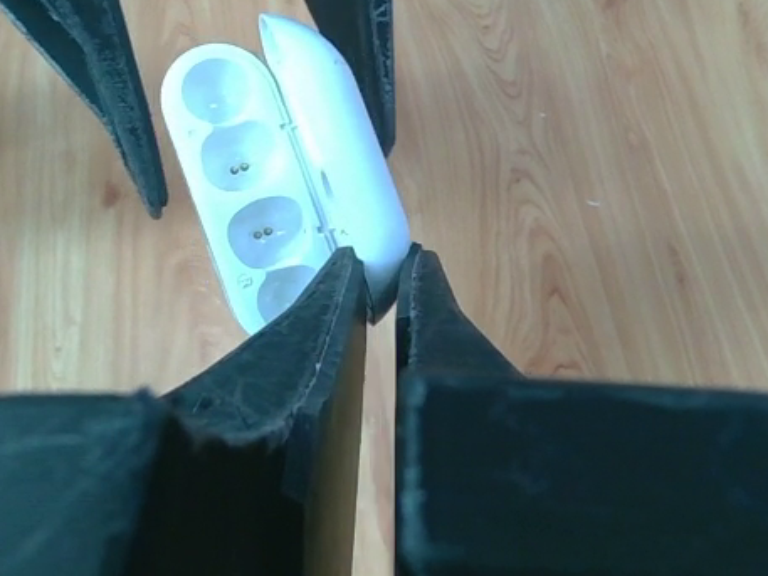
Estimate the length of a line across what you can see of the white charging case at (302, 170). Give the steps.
Actual size ≈ 3.9 cm
Opposite edges: (197, 209), (377, 144)
Apparent size = √((377 - 197)² + (209 - 144)²) = 191 px
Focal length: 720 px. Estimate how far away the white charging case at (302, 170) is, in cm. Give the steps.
Depth = focal length · actual size / apparent size = 720 · 3.9 / 191 = 14.7 cm
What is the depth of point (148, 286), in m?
0.439
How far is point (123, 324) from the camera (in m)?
0.432
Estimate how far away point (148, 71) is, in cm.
50.5
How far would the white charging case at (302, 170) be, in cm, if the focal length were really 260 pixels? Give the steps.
Depth = focal length · actual size / apparent size = 260 · 3.9 / 191 = 5.3 cm
